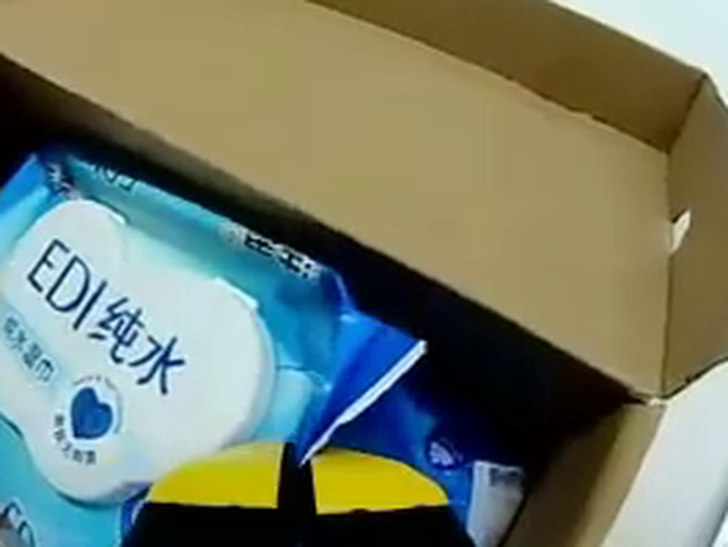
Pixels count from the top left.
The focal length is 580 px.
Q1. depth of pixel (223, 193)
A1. Around 14.8 centimetres.

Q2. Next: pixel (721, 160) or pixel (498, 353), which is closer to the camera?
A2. Pixel (498, 353).

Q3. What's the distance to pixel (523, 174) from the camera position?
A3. Around 17.5 centimetres.

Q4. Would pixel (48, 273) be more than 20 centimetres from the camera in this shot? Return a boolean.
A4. False

